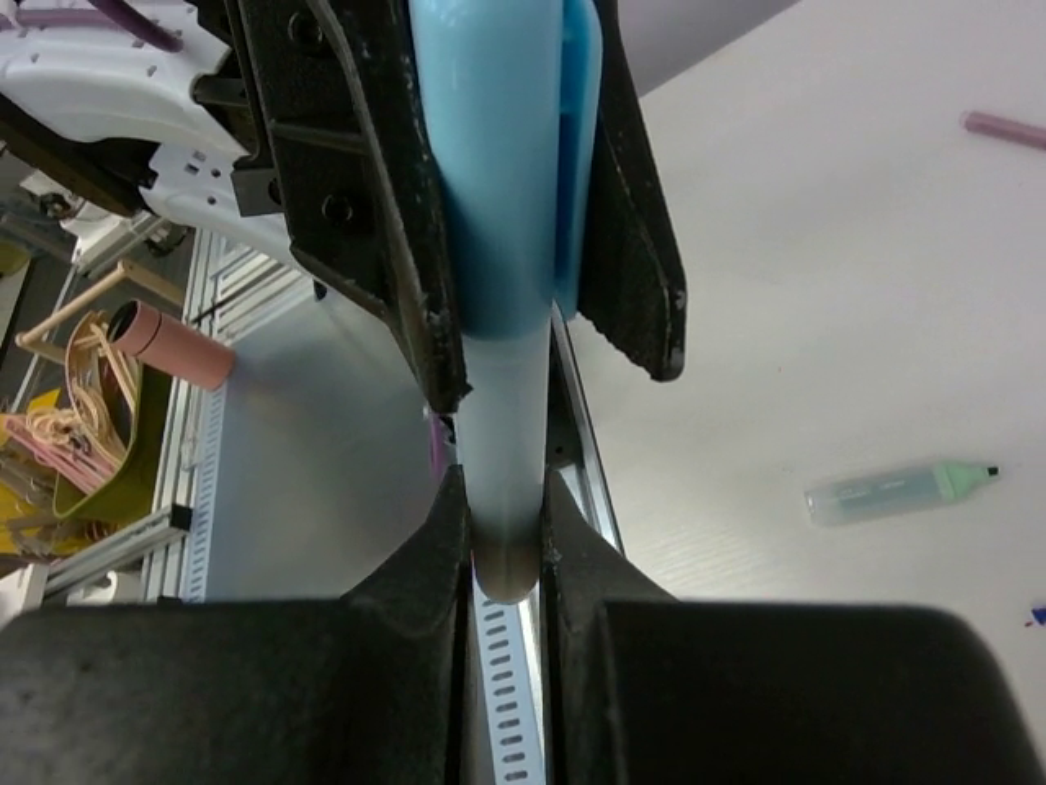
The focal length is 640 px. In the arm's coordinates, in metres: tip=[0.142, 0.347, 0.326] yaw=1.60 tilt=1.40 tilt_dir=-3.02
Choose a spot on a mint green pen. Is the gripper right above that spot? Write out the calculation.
Mint green pen: pixel (927, 486)
Where the gripper would land: (772, 646)
Gap right in the image ≈ 0.106 m
Gap up in the image ≈ 0.080 m
Image right, in the arm's axes = (cos(yaw), sin(yaw)) = (cos(1.60), sin(1.60)) = (-0.029, 1.000)
Image up, in the arm's axes = (-sin(yaw), cos(yaw)) = (-1.000, -0.029)
Move = gap right × image right + gap up × image up = 0.106 × (-0.029, 1.000) + 0.080 × (-1.000, -0.029) = (-0.083, 0.104) m
New position = tip + move = (0.142, 0.347) + (-0.083, 0.104) = (0.059, 0.451) m
Length of the move = √((-0.083)² + 0.104²) = 0.133 m
Lined up (within 0.02 m)? 0.133 ≥ 0.02, so no
